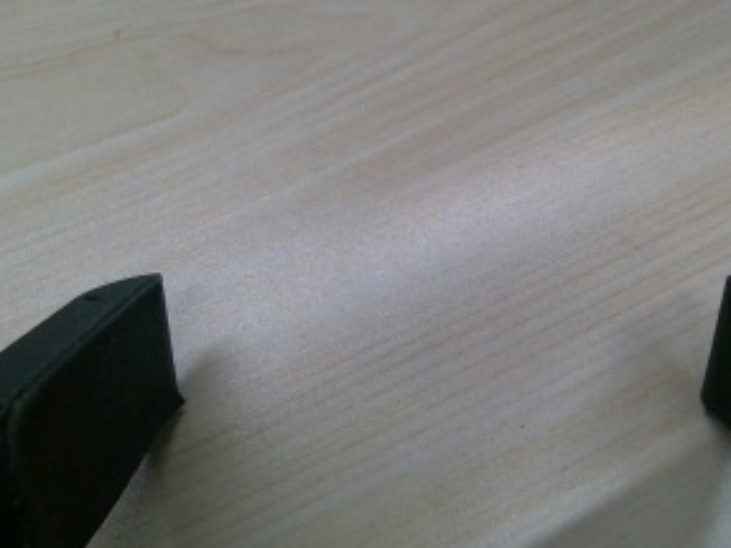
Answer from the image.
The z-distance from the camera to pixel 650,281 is 0.108 metres.
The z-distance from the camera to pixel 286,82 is 0.132 metres.
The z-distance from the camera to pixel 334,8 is 0.141 metres.
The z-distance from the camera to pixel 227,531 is 0.092 metres.
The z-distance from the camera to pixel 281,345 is 0.105 metres.
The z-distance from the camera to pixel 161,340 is 0.083 metres.
